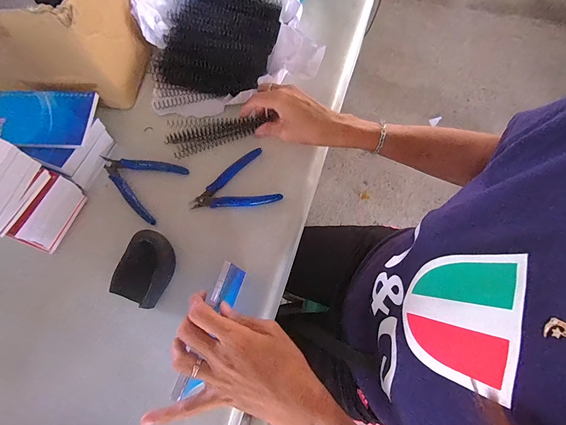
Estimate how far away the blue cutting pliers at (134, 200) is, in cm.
42.4
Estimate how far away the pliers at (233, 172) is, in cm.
42.5
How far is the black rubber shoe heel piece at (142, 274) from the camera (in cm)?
37.8
